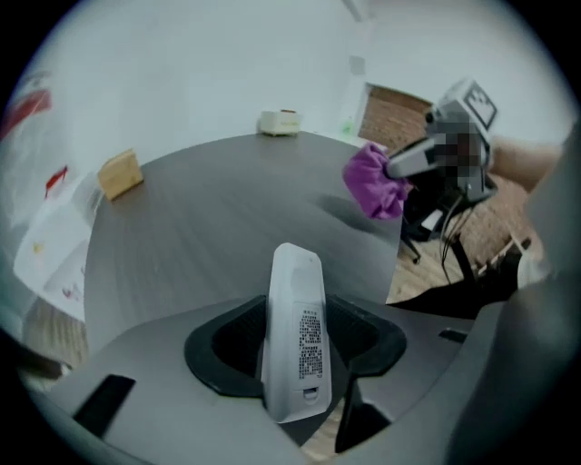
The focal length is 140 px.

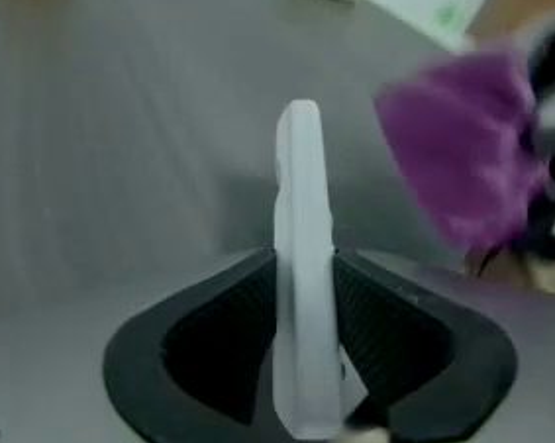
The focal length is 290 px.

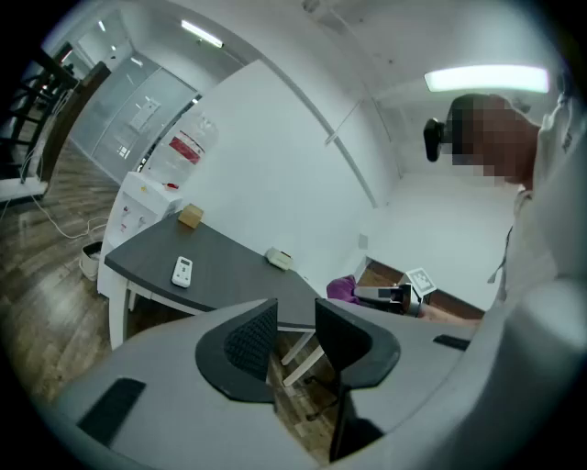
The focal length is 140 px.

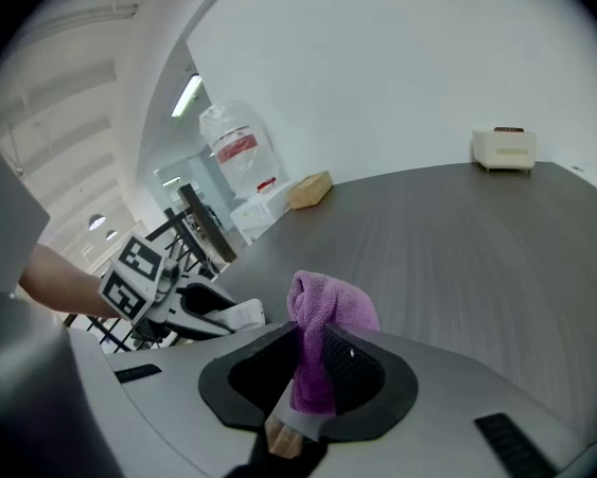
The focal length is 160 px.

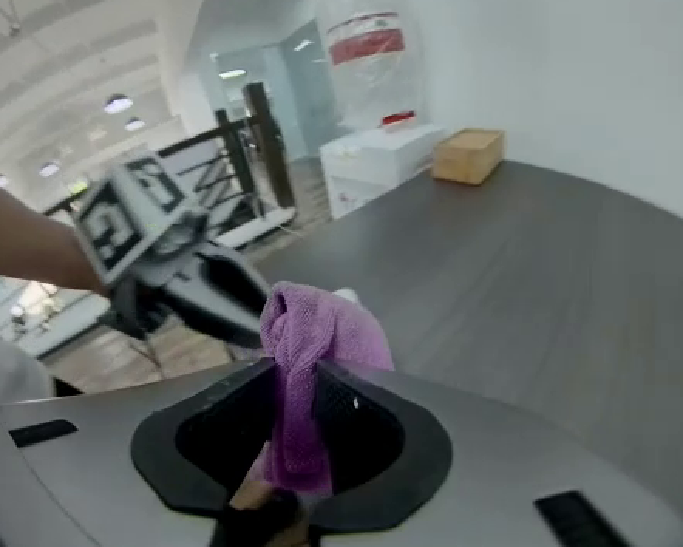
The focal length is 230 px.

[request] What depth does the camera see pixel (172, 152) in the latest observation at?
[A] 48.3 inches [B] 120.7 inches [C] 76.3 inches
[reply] A
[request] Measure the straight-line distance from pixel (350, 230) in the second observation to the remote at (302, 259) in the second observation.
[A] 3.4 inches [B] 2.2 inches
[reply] A
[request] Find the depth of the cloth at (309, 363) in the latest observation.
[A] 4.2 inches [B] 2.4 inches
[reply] A
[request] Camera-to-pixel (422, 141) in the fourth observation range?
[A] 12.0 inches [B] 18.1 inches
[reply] B
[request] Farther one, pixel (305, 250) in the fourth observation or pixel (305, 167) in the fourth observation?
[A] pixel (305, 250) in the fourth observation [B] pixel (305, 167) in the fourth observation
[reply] B
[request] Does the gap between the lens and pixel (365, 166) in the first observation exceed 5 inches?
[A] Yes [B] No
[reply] A
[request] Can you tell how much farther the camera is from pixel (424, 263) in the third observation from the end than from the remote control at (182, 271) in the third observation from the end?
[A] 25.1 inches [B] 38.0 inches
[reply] B
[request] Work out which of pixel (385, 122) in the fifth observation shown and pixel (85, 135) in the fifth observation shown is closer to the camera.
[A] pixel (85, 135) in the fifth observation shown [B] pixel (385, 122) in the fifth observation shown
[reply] B
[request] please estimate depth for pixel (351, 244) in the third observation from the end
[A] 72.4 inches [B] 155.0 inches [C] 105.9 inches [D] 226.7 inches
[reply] A
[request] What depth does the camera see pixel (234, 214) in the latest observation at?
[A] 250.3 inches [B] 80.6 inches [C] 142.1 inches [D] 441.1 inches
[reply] B
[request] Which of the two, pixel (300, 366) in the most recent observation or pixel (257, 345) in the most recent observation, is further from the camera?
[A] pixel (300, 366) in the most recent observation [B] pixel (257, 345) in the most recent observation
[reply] B
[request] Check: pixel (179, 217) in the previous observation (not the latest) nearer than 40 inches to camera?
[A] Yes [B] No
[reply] B
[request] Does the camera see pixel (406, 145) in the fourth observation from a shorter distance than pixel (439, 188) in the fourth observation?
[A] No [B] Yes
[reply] A
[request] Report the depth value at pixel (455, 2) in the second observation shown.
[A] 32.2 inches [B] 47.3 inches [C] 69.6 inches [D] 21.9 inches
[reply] B
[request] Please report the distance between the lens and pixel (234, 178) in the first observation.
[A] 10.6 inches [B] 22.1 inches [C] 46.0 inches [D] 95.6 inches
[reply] A
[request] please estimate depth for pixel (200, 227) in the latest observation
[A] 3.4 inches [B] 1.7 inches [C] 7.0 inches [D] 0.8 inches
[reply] C
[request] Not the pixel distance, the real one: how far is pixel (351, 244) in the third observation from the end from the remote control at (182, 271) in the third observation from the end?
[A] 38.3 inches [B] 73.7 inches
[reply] B
